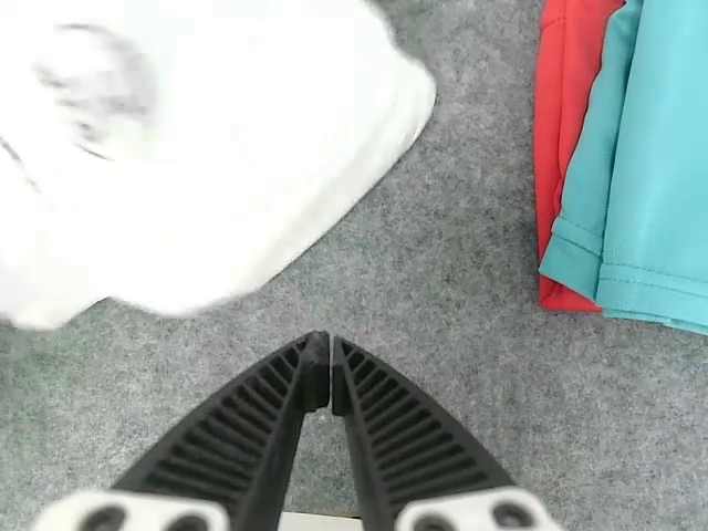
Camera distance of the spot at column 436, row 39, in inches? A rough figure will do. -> 10 inches
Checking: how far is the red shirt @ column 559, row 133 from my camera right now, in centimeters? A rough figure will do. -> 24 centimeters
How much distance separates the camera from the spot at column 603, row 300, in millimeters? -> 204 millimeters
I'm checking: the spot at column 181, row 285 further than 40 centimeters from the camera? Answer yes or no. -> No
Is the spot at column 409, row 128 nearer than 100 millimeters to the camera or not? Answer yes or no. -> No
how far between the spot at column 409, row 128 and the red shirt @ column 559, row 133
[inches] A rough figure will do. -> 3 inches
